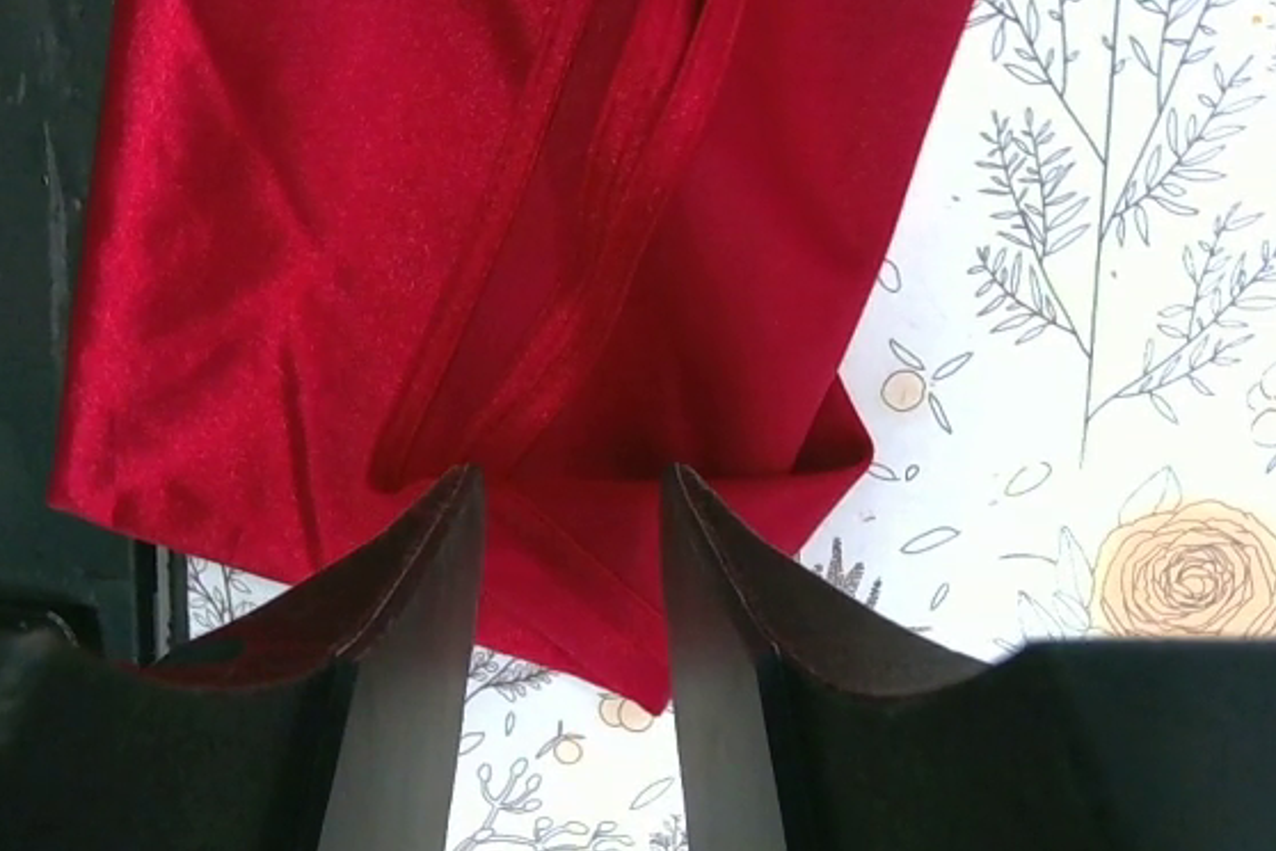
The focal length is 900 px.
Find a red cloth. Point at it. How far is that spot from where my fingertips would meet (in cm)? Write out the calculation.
Where the fingertips would meet: at (568, 487), depth ~ 14.9 cm
Red cloth: at (517, 122), depth ~ 19.1 cm
Ahead = object depth - fingertip depth = 19.1 - 14.9 = 4.2 cm
Right of the fingertips ~ -1.1 cm
Down from the fingertips ~ -7.2 cm
Total distance = sqrt(ahead**2 + right**2 + down**2) = sqrt(4.2**2 + (-1.1)**2 + (-7.2)**2) = 8.4 cm
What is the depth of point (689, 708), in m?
0.108
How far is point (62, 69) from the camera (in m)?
0.206
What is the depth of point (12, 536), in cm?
23.0
